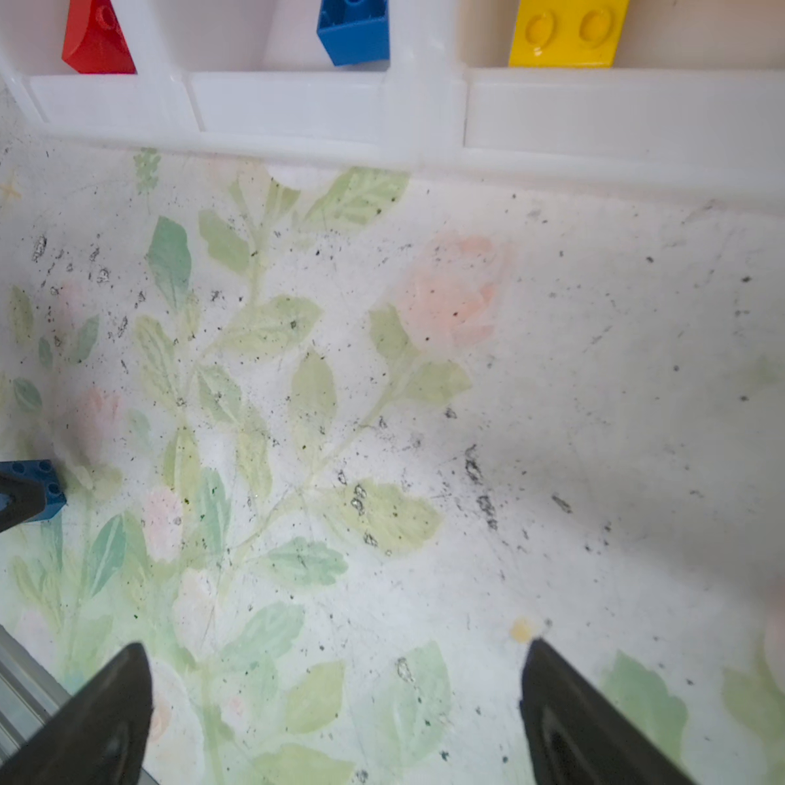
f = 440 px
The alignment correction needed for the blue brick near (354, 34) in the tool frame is 0.4 inches to the right and 5.4 inches up.
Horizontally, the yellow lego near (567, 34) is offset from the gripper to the right.
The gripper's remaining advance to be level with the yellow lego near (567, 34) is 4.4 inches.
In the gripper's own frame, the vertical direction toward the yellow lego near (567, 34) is up.
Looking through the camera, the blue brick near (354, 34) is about 7.1 inches away.
